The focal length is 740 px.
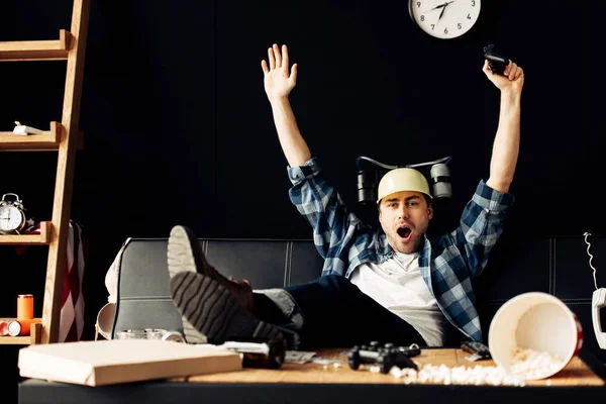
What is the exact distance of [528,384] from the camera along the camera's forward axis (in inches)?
52.2

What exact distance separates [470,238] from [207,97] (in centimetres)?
136

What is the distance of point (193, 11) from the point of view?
3.37 metres

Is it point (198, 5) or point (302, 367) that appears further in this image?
point (198, 5)

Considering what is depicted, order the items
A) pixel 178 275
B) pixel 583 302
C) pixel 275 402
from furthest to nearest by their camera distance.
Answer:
pixel 583 302 > pixel 178 275 > pixel 275 402

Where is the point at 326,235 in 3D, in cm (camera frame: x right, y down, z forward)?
(9, 13, 292)

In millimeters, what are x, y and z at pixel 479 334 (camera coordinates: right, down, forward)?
(628, 473, 2639)

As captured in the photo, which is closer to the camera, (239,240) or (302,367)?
(302,367)

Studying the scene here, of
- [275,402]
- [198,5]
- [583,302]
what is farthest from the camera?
[198,5]

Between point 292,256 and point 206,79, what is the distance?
103 centimetres

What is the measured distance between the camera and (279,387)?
4.36 feet

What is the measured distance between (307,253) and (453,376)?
4.84 ft

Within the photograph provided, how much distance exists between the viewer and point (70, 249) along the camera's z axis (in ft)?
10.4

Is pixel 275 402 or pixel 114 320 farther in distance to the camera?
pixel 114 320

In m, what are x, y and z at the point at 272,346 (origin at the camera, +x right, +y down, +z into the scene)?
(-0.06, 0.29, 1.49)

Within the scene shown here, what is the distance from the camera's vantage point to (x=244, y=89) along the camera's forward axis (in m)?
3.34

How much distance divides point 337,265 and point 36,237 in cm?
124

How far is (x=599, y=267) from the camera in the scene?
8.70ft

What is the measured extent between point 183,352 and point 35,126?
2291 mm

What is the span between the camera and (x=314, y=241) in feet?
9.48

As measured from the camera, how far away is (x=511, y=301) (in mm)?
1479

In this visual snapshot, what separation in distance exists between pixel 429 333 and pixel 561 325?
1116 mm

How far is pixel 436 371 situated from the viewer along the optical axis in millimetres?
1446
